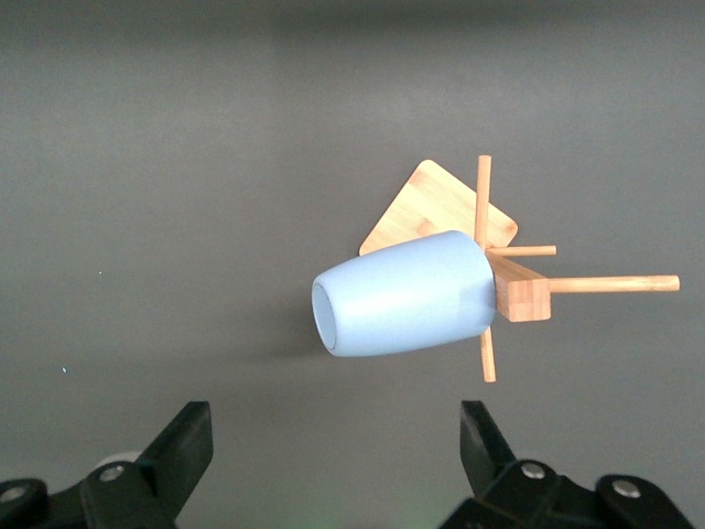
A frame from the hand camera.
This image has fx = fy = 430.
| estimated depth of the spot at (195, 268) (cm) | 59.7 |
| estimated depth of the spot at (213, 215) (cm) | 58.5 |
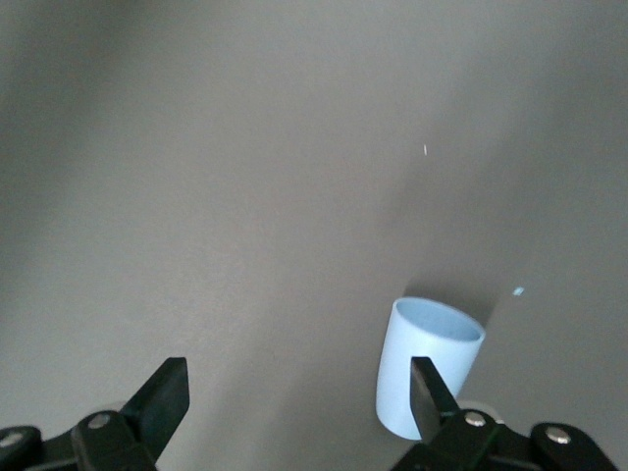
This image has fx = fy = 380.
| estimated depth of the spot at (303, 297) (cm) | 37.0 |
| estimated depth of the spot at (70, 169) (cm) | 37.3 |
